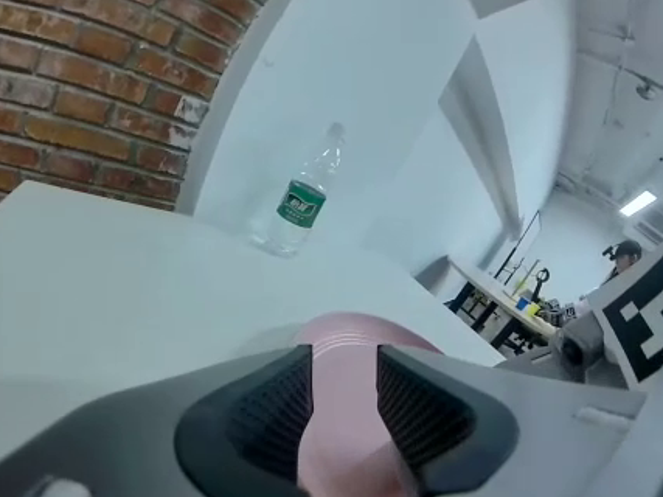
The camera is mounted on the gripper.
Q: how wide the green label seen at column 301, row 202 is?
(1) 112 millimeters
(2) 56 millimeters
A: (2) 56 millimeters
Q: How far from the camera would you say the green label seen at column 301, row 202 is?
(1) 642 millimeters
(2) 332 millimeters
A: (2) 332 millimeters
